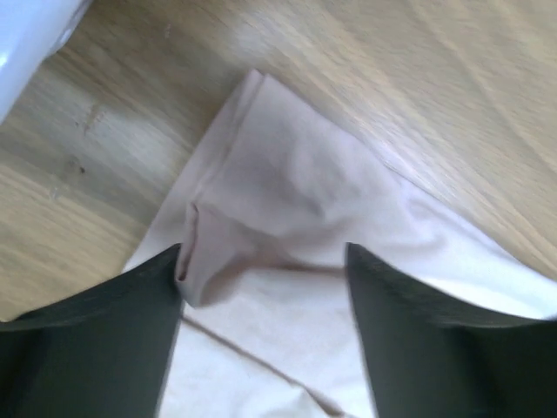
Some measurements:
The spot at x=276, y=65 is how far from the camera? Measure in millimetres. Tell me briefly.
Maybe 149 millimetres.
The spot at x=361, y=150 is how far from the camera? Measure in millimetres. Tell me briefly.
Maybe 166 millimetres.
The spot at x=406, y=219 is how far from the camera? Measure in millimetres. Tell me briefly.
Maybe 182 millimetres.
